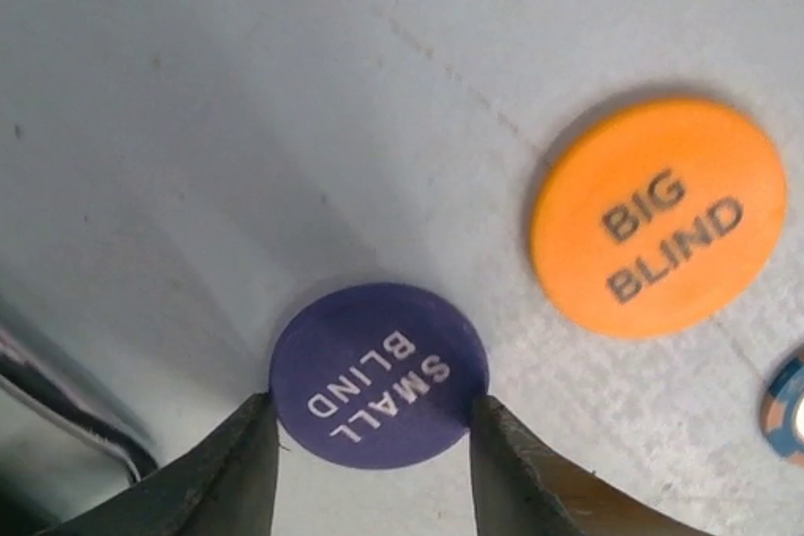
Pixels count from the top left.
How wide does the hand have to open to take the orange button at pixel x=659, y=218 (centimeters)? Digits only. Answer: 4.8
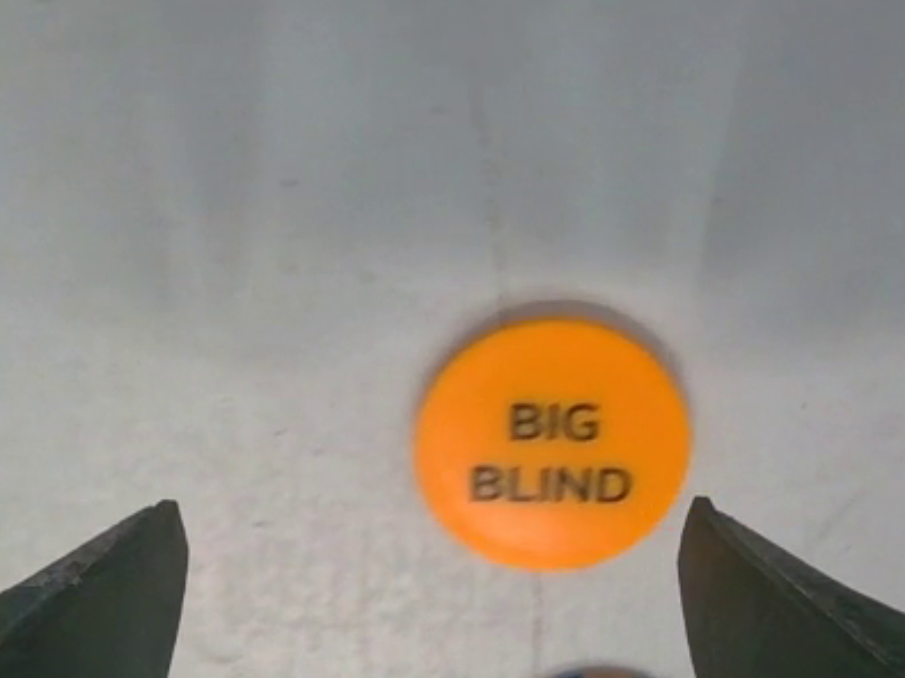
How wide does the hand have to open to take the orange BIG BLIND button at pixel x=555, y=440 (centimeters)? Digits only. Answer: 4.8
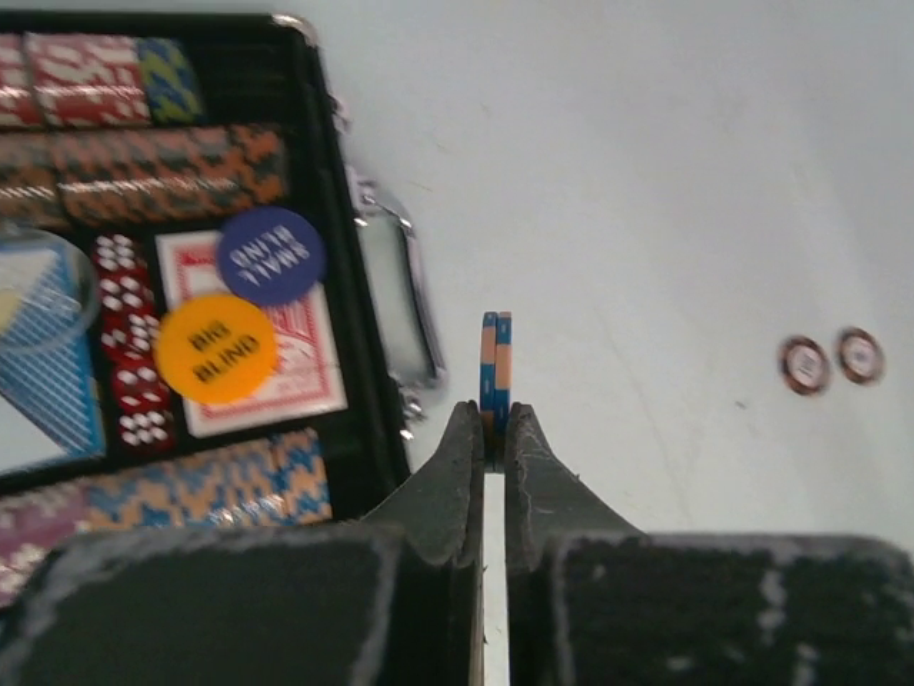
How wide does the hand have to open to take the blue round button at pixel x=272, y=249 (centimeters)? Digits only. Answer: 4.6
